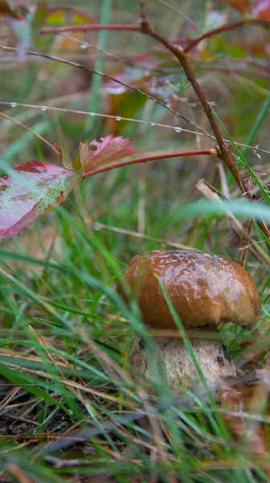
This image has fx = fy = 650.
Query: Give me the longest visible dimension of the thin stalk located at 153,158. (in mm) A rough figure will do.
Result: 66 millimetres
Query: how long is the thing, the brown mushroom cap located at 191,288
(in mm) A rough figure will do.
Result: 65 millimetres
